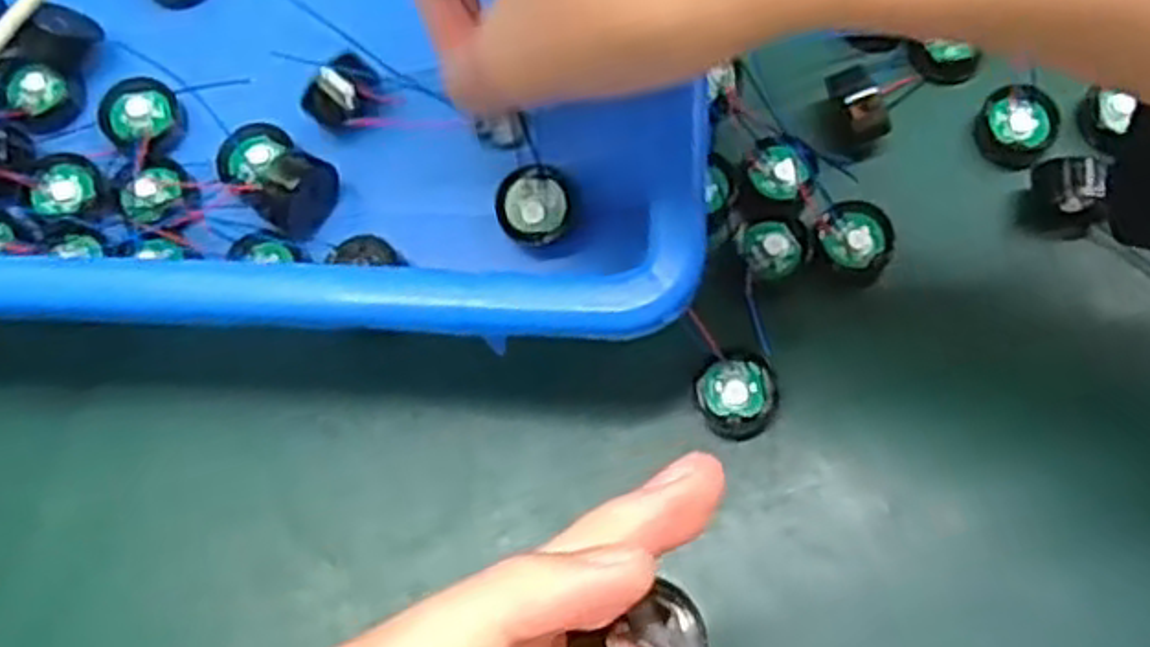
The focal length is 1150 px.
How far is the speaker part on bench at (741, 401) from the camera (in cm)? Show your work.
Edges: (736, 351), (736, 441)
Real size ~ 2.3 cm
Apparent size = 441 - 351 = 90 px
Distance from the camera = focal length * real size / apparent size = 1150 * 2.3 / 90 = 29.4 cm
